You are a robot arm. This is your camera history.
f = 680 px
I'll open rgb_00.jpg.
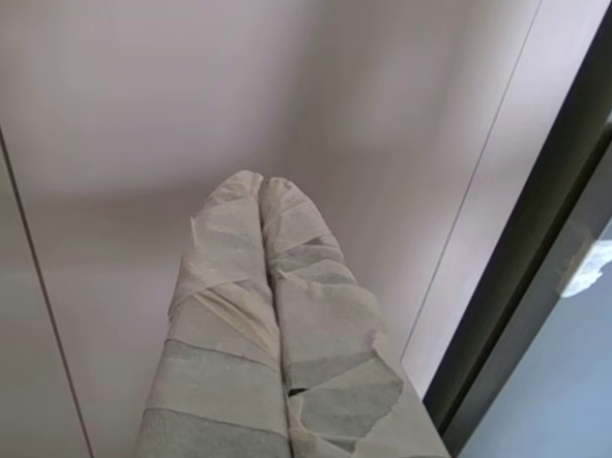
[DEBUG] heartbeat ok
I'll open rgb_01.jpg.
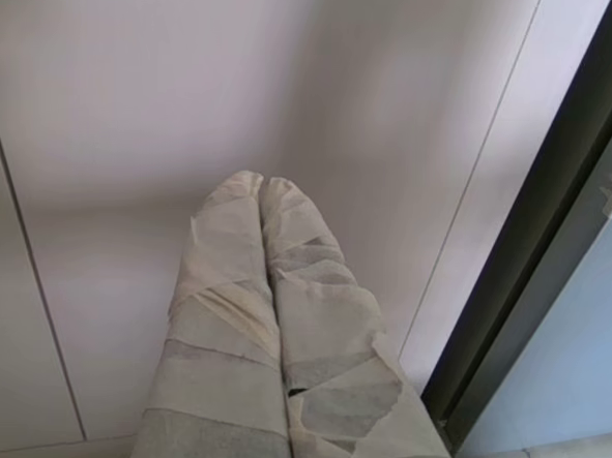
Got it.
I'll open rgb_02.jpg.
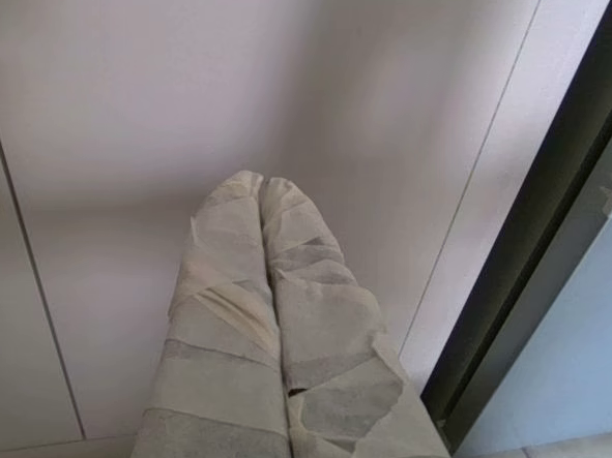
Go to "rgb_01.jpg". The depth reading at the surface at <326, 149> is 66.0 cm.
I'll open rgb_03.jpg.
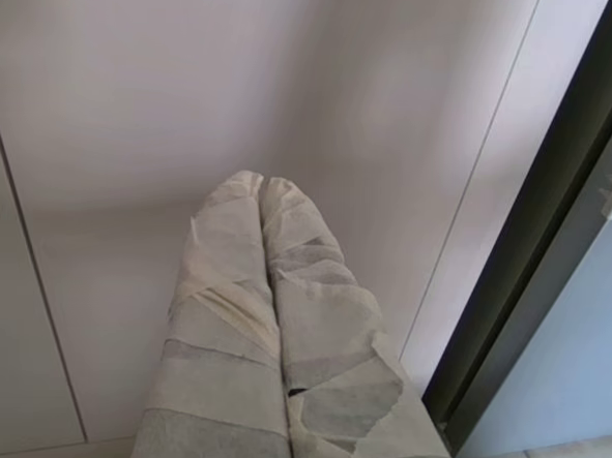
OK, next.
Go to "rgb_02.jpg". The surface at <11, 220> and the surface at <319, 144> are 30.0 cm apart.
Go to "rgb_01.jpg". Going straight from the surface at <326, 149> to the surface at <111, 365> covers 40.6 cm.
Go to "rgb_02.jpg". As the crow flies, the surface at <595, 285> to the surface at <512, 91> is 26.6 cm.
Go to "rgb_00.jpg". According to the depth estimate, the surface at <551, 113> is 70.8 cm from the camera.
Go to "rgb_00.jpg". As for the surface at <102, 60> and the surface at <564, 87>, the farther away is the surface at <564, 87>.
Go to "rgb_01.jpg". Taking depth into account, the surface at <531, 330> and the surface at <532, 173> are 18.9 cm apart.
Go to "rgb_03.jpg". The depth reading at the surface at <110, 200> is 62.9 cm.
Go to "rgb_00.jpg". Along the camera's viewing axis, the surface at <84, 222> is 63.9 cm out.
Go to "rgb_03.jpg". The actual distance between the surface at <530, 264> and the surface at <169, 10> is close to 54.2 cm.
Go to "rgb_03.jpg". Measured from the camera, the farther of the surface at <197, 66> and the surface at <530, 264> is the surface at <530, 264>.
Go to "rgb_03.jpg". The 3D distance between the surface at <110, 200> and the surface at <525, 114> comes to 41.2 cm.
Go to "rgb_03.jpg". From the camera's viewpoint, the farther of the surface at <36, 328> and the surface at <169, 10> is the surface at <36, 328>.
